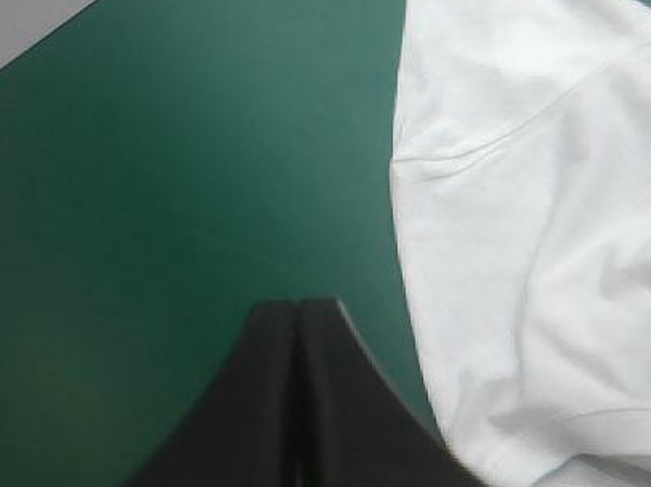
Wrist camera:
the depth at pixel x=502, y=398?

about 405 mm

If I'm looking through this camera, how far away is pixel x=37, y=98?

about 560 mm

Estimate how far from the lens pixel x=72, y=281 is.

about 499 mm

